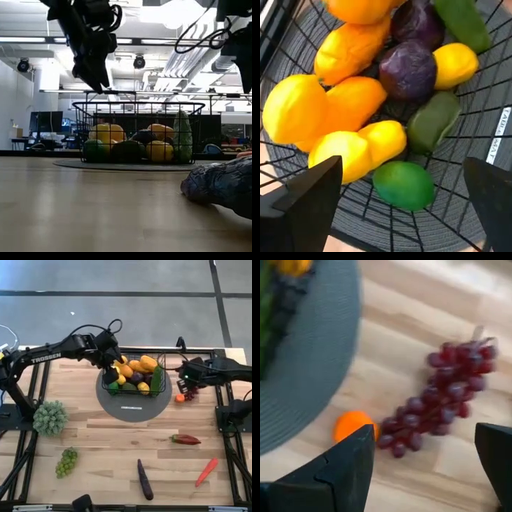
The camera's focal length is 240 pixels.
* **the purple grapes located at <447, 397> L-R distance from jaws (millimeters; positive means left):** -33
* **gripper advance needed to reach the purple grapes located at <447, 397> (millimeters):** 128
